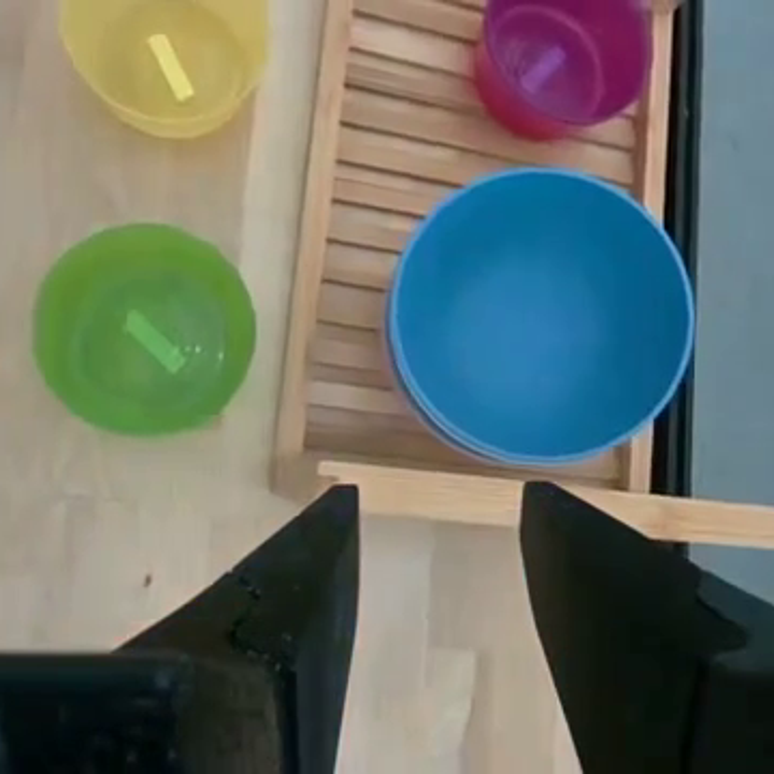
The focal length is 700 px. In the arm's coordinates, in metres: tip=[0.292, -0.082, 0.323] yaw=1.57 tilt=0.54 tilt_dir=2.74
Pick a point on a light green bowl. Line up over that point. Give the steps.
Light green bowl: at (145, 325)
Spot straight below the gripper: (267, 491)
Offset right in the picture ≈ -0.077 m
Offset up in the picture ≈ 0.100 m
Picture right, in the arm's axes = (cos(yaw), sin(yaw)) = (cos(1.57), sin(1.57)) = (0.001, 1.000)
Picture up, in the arm's axes = (-sin(yaw), cos(yaw)) = (-1.000, 0.001)
Move = offset right × picture right + offset up × picture up = -0.077 × (0.001, 1.000) + 0.100 × (-1.000, 0.001) = (-0.100, -0.077) m
Target = tip + move = (0.292, -0.082) + (-0.100, -0.077) = (0.192, -0.159) m
Length of the move = √((-0.100)² + (-0.077)²) = 0.126 m
Lined up already (within 0.02 m)? 0.126 ≥ 0.02, so no
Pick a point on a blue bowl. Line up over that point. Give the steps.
Blue bowl: at (542, 291)
Spot straight below the gripper: (267, 491)
Offset right in the picture ≈ 0.146 m
Offset up in the picture ≈ 0.114 m
Picture right, in the arm's axes = (cos(yaw), sin(yaw)) = (cos(1.57), sin(1.57)) = (0.001, 1.000)
Picture up, in the arm's axes = (-sin(yaw), cos(yaw)) = (-1.000, 0.001)
Move = offset right × picture right + offset up × picture up = 0.146 × (0.001, 1.000) + 0.114 × (-1.000, 0.001) = (-0.114, 0.146) m
Target = tip + move = (0.292, -0.082) + (-0.114, 0.146) = (0.178, 0.064) m
Length of the move = √((-0.114)² + 0.146²) = 0.185 m
Lined up already (within 0.02 m)? 0.185 ≥ 0.02, so no
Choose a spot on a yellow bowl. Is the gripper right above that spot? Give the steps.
Yellow bowl: at (168, 54)
Spot straight below the gripper: (267, 491)
Offset right in the picture ≈ -0.070 m
Offset up in the picture ≈ 0.276 m
Picture right, in the arm's axes = (cos(yaw), sin(yaw)) = (cos(1.57), sin(1.57)) = (0.001, 1.000)
Picture up, in the arm's axes = (-sin(yaw), cos(yaw)) = (-1.000, 0.001)
Move = offset right × picture right + offset up × picture up = -0.070 × (0.001, 1.000) + 0.276 × (-1.000, 0.001) = (-0.276, -0.070) m
Target = tip + move = (0.292, -0.082) + (-0.276, -0.070) = (0.016, -0.152) m
Length of the move = √((-0.276)² + (-0.070)²) = 0.285 m
Lined up (within 0.02 m)? 0.285 ≥ 0.02, so no
